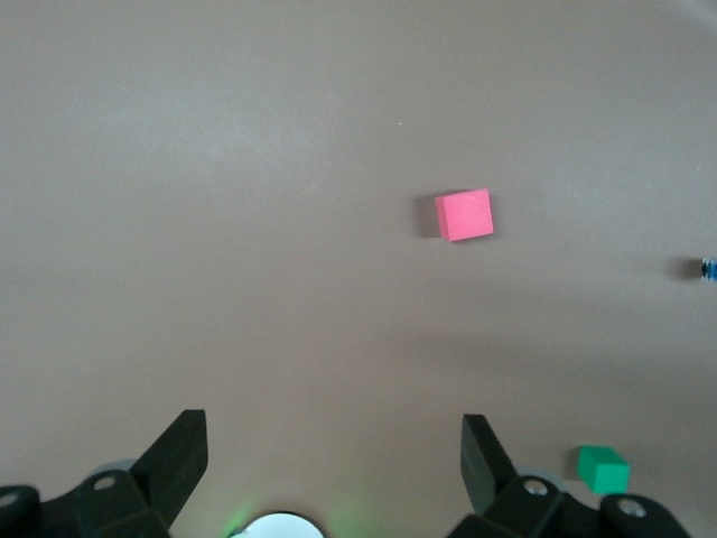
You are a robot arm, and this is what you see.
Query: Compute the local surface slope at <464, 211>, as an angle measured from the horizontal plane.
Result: 2 deg
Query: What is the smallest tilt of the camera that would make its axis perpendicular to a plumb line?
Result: 81 deg
